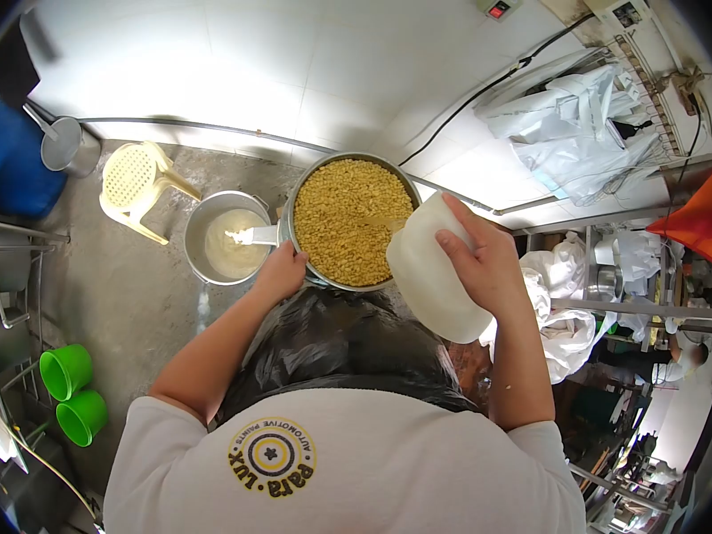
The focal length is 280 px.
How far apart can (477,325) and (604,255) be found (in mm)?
1320

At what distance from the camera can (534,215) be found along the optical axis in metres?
1.283

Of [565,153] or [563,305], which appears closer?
[565,153]

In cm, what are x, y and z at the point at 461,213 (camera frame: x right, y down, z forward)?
(12.3, -6.2, 29.8)

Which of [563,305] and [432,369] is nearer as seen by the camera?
[432,369]

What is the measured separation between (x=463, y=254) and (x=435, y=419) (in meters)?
0.182

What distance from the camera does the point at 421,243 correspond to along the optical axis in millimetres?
334

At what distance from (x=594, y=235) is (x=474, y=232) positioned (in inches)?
51.67

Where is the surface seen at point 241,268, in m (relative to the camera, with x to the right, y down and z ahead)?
(-0.560, 0.007, 1.258)

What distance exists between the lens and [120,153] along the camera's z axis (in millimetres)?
713

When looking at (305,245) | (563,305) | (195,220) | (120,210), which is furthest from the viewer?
(563,305)

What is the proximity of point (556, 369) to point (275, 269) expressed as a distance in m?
1.586

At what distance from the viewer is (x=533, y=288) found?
114.7 cm

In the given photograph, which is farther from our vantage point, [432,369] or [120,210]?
[120,210]

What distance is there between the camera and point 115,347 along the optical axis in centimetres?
111.6

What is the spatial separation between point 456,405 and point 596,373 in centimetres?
333.8

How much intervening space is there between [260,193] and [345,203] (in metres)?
0.995

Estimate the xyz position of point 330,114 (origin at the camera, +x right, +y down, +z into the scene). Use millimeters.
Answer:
(-85, -526, 838)

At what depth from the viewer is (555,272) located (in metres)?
1.201

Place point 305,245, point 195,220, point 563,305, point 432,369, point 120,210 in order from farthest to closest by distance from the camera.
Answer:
point 563,305, point 195,220, point 120,210, point 305,245, point 432,369

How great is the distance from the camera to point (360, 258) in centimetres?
57.0

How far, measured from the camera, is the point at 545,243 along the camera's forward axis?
141.9 centimetres

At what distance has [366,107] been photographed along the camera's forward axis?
0.760 meters
